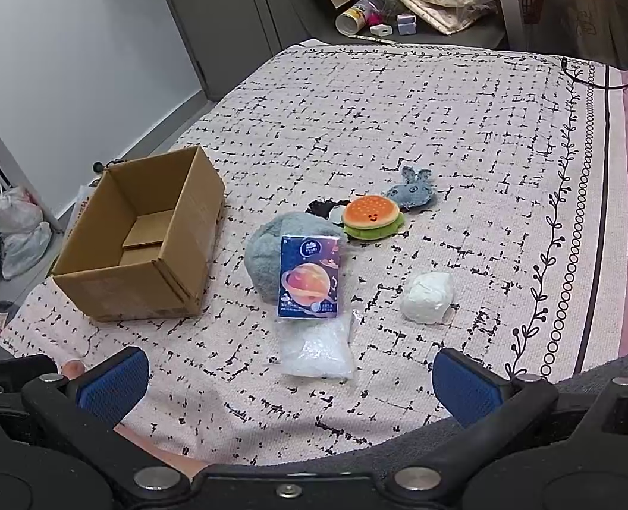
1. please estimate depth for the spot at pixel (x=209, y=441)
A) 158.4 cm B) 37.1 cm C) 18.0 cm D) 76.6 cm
B) 37.1 cm
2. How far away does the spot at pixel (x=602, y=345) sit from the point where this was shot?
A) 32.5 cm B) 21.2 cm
A) 32.5 cm
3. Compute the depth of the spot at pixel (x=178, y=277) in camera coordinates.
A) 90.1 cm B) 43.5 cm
B) 43.5 cm
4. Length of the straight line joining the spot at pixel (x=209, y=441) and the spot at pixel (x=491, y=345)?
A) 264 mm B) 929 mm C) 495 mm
A) 264 mm
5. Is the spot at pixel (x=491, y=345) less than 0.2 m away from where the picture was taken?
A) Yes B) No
B) No
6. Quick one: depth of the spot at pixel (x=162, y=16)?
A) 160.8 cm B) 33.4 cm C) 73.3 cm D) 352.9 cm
A) 160.8 cm
